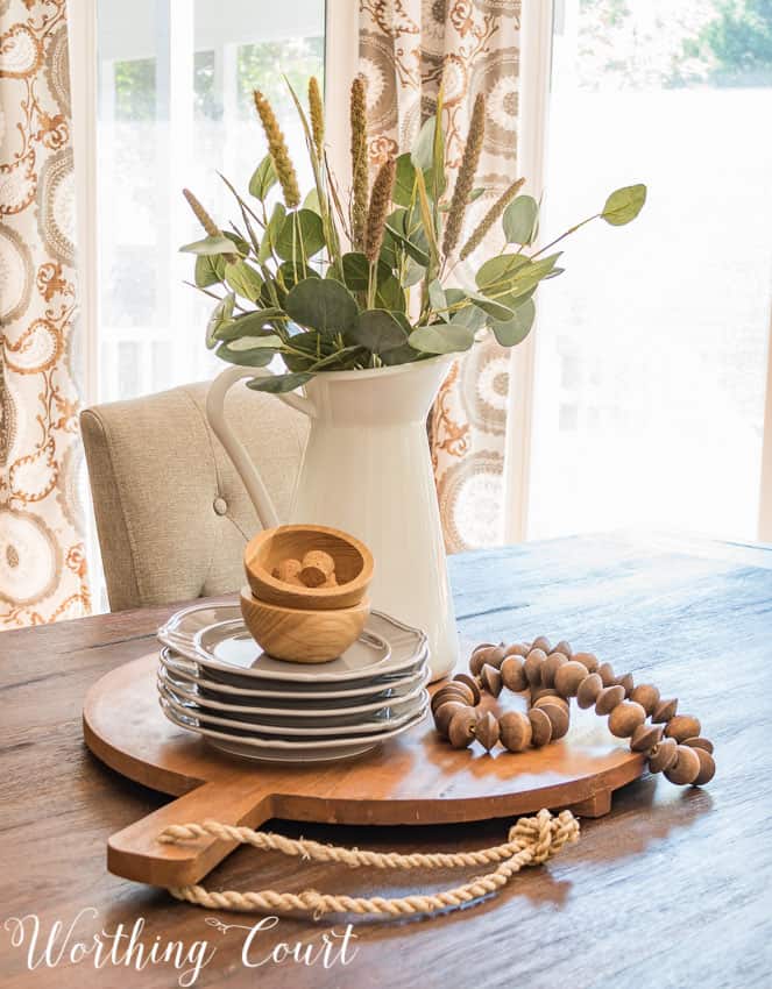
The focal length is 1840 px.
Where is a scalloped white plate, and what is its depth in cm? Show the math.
Pixel: (294, 705)
Opposite edges: (158, 677), (412, 701)
Size in the image = √((412 - 158)² + (701 - 677)²) = 255 px
Physical size ≈ 19.1 cm
Distance from the camera = focal length · physical size / size in the image = 1840 · 19.1 / 255 = 137.8 cm
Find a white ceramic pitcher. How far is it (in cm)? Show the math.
Pixel: (369, 482)
Opposite edges: (313, 379), (455, 661)
Size in the image = √((455 - 313)² + (661 - 379)²) = 316 px
Physical size ≈ 26.8 cm
Distance from the camera = focal length · physical size / size in the image = 1840 · 26.8 / 316 = 156.1 cm
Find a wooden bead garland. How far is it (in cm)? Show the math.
Pixel: (554, 710)
Opposite edges: (445, 684), (710, 742)
Size in the image = √((710 - 445)² + (742 - 684)²) = 271 px
Physical size ≈ 21.6 cm
Distance from the camera = focal length · physical size / size in the image = 1840 · 21.6 / 271 = 146.7 cm
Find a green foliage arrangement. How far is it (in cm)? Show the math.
Pixel: (370, 256)
Opposite edges: (196, 277), (639, 211)
Size in the image = √((639 - 196)² + (277 - 211)²) = 448 px
Physical size ≈ 37.8 cm
Distance from the camera = focal length · physical size / size in the image = 1840 · 37.8 / 448 = 155.2 cm
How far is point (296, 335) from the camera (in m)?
1.525
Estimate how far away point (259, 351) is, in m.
1.500
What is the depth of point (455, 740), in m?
1.424
